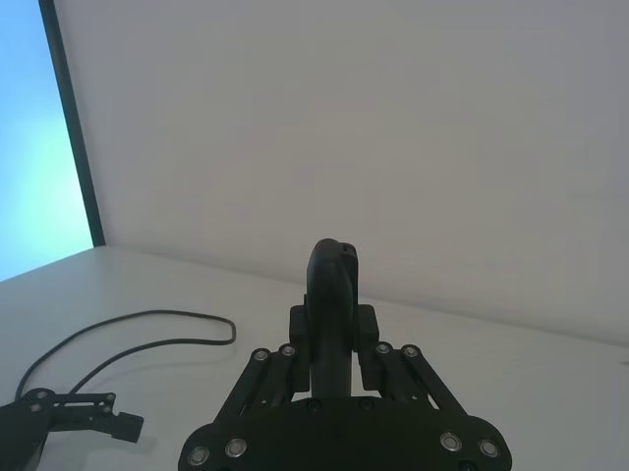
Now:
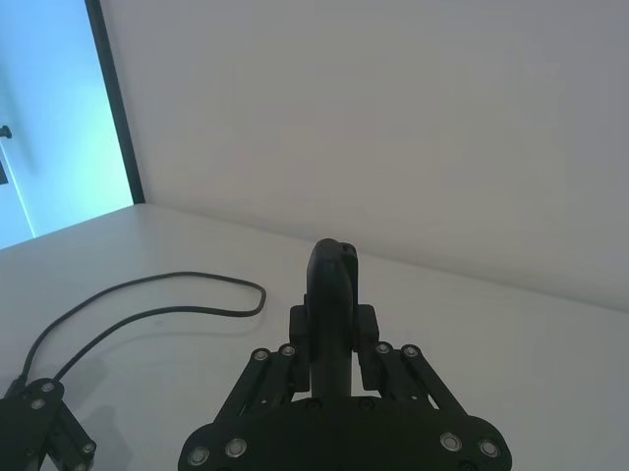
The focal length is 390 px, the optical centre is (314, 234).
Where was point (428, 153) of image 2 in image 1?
[367, 202]
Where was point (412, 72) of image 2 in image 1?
[352, 137]
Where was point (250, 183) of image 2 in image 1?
[212, 226]
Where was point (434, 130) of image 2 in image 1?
[372, 183]
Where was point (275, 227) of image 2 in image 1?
[236, 265]
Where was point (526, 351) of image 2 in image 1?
[449, 361]
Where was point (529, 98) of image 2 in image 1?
[442, 162]
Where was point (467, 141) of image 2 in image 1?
[398, 193]
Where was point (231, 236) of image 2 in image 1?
[196, 275]
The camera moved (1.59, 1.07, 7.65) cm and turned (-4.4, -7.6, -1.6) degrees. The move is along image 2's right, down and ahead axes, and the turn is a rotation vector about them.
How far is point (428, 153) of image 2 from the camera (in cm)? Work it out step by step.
Match in image 1: (367, 202)
Lens distortion: small
Without the rotation = (367, 202) rotated by (4.4, 7.6, 1.6) degrees = (423, 173)
Parallax in y = 173 - 153 = 20 px
Pixels from centre = 173 - 234 = -61 px
Depth = (focal length * move down - pixels from centre * move ahead) / parallax = (390 * 1.07 - (-61) * 7.65) / 20 = (417.3 - (-466.65)) / 20 = 883.95 / 20 = 44.2 cm
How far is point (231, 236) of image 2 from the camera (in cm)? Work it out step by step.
Match in image 1: (196, 275)
Lens distortion: small
Without the rotation = (196, 275) rotated by (4.4, 7.6, 1.6) degrees = (250, 242)
Parallax in x = 250 - 231 = 19 px
Pixels from centre = 250 - 314 = -64 px
Depth = (focal length * move right - pixels from centre * move ahead) / parallax = (390 * 1.59 - (-64) * 7.65) / 19 = (620.1 - (-489.6)) / 19 = 1109.7 / 19 = 58.4 cm
